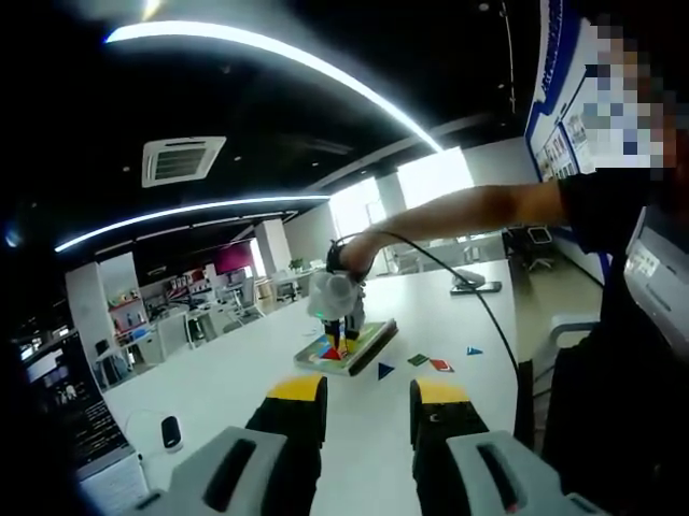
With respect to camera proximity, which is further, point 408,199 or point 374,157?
point 408,199

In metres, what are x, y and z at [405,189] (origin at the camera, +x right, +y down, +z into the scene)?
(0.875, -1.615, 4.086)

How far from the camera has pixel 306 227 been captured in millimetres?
5275

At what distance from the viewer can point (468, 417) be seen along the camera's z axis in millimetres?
69

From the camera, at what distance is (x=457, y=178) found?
3.58 m

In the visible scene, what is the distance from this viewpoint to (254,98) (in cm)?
151.3

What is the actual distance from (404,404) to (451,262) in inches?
98.71

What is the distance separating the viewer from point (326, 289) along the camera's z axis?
1.130 ft

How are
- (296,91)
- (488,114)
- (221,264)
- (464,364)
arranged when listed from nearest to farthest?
(464,364) → (296,91) → (488,114) → (221,264)

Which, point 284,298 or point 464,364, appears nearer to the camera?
point 464,364

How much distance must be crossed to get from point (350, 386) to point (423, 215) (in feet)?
1.03

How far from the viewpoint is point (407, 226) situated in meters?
0.35

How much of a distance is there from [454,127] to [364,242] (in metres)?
3.77

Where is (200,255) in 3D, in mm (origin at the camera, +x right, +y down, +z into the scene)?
(-3917, -466, 4616)

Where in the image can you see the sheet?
[364,346]

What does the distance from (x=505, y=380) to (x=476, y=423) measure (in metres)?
0.28

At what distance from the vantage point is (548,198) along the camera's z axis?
0.25m

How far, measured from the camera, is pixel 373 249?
1.224 ft
